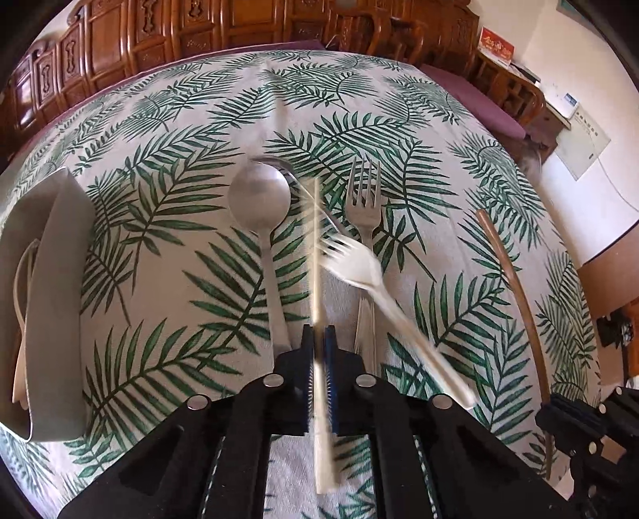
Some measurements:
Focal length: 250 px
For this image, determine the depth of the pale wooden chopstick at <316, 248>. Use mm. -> I'd say 156 millimeters.
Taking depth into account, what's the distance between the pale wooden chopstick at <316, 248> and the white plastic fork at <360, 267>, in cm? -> It's about 3.0 centimeters.
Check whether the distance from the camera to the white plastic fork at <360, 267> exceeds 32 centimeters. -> no
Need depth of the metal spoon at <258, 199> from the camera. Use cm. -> Maybe 15.8 centimeters.
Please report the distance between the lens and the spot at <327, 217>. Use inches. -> The camera is 6.6 inches from the spot at <327, 217>.
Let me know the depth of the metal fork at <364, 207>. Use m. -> Around 0.175 meters.
